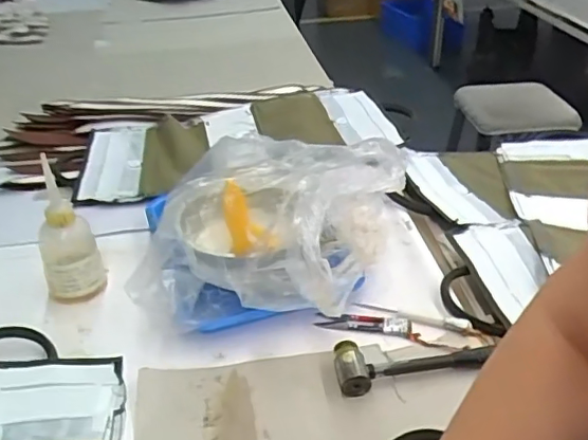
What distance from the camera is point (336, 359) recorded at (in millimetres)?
601

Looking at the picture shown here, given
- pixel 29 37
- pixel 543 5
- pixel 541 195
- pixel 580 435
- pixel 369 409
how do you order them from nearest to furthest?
1. pixel 580 435
2. pixel 369 409
3. pixel 541 195
4. pixel 29 37
5. pixel 543 5

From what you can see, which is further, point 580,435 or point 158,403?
point 158,403

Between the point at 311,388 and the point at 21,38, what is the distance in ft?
5.05

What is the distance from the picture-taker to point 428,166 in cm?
95.8

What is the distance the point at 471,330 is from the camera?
646 mm

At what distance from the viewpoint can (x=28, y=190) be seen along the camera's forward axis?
94.8cm

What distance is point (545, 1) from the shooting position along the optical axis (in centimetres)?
230.0

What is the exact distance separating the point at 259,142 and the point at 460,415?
48.3cm

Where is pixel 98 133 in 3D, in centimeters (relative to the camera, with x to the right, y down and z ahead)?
(-34.8, -15.4, 108.1)

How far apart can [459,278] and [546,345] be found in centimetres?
37.3

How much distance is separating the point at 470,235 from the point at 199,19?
1.43m

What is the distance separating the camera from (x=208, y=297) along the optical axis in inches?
26.65

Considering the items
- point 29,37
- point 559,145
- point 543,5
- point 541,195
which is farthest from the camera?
point 543,5

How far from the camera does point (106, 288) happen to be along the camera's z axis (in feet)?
2.41

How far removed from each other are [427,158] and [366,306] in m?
0.38

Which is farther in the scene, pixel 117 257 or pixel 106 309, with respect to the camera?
pixel 117 257

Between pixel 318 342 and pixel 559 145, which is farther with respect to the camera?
pixel 559 145

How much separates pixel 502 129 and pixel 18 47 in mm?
1401

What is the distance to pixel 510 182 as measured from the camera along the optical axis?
3.053ft

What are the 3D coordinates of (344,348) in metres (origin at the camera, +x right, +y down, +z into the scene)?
(0.050, 0.129, 0.606)

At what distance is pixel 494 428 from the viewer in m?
0.35

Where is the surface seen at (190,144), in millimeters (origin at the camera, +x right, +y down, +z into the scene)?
(-179, -131, 1052)
